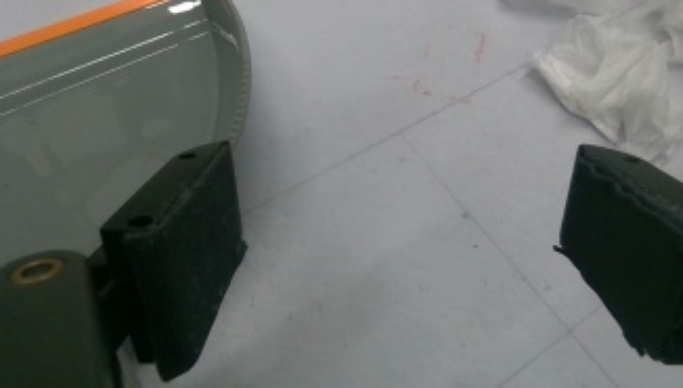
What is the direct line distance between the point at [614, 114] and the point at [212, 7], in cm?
I'd say 17.0 centimeters.
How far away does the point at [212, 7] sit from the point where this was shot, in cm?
Approximately 19.9 centimeters.
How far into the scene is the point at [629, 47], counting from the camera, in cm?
17.7 centimeters, roughly.
